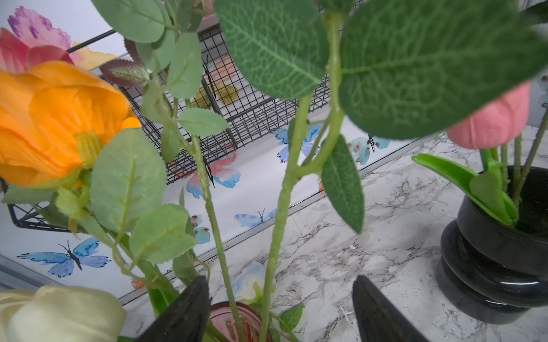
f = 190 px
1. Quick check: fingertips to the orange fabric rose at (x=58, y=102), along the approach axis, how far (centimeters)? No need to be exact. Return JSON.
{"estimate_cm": 4}
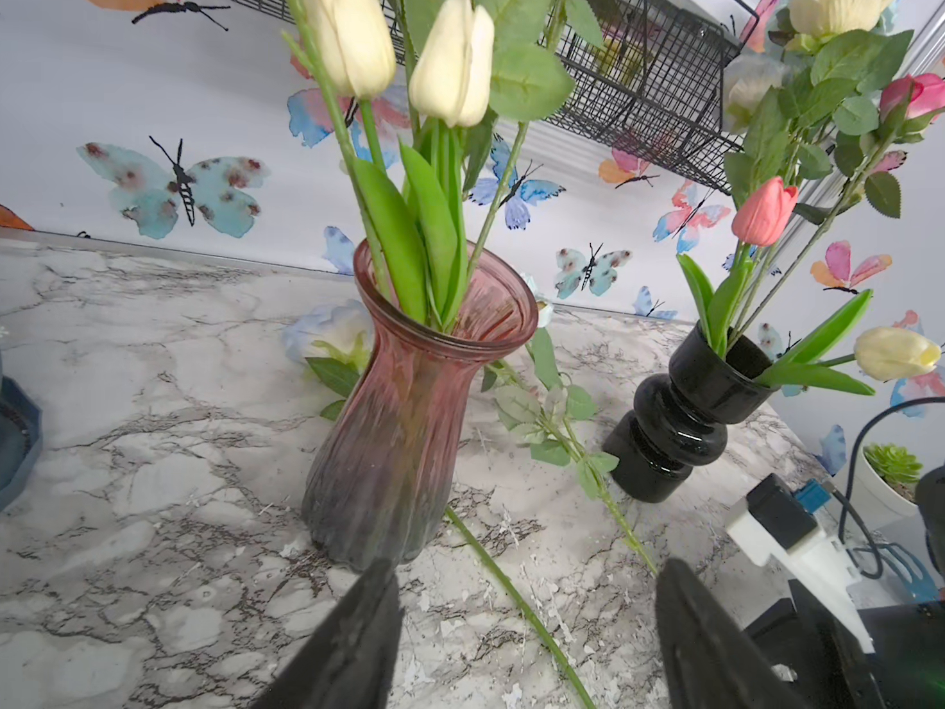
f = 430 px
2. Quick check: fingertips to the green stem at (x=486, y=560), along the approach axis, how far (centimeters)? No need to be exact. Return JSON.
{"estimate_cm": 17}
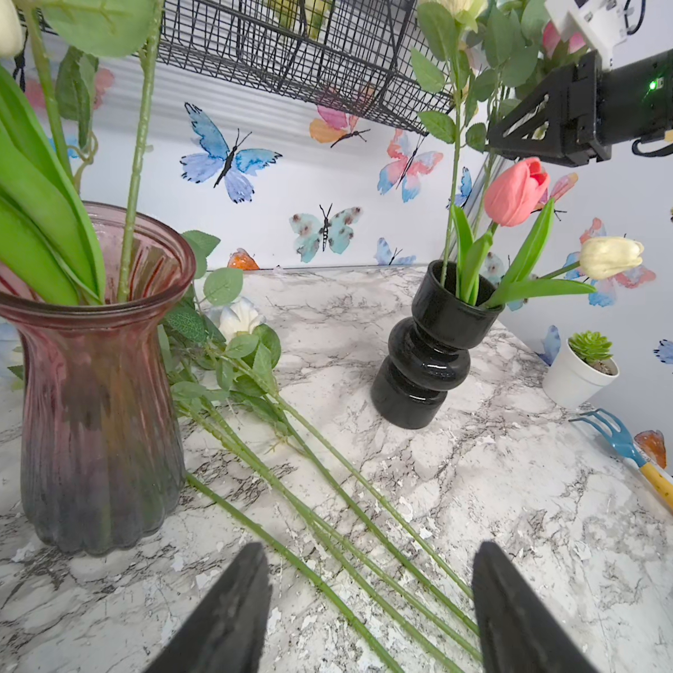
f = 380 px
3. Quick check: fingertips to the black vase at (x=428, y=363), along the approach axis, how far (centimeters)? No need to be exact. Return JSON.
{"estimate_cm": 31}
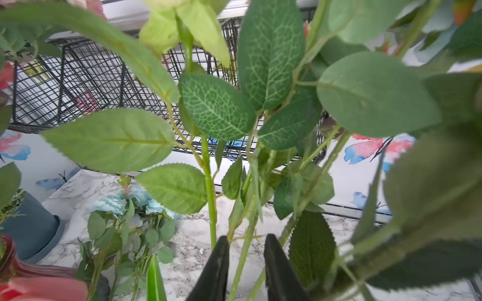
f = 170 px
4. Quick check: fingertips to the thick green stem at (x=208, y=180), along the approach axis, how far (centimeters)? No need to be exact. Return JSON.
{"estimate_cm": 4}
